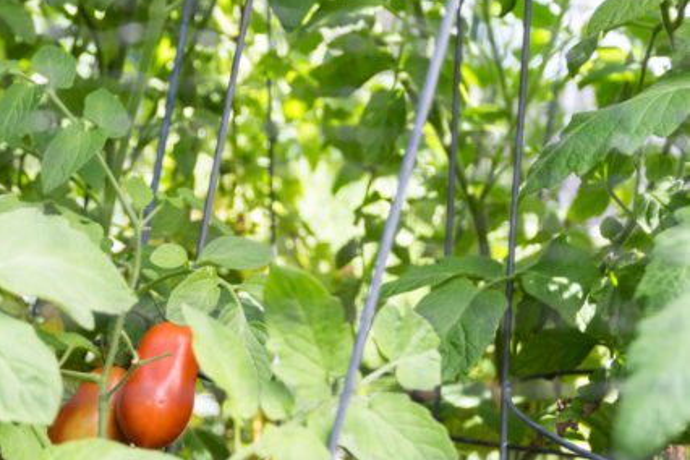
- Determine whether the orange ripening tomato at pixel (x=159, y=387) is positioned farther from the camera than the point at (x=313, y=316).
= Yes
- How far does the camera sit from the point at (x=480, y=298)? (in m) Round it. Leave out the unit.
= 0.95
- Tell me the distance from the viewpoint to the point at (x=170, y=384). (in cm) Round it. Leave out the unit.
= 88
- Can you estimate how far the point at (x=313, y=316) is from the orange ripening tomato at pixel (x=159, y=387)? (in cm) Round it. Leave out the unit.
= 16
